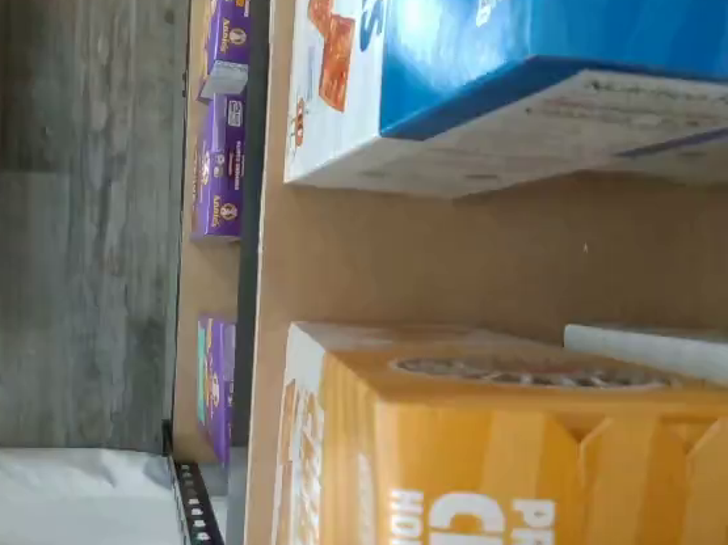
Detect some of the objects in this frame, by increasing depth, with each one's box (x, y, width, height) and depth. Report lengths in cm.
- white box: [564, 324, 164, 61]; 26.2 cm
- purple box: [192, 96, 53, 144]; 77.2 cm
- purple box: [198, 316, 38, 150]; 81.3 cm

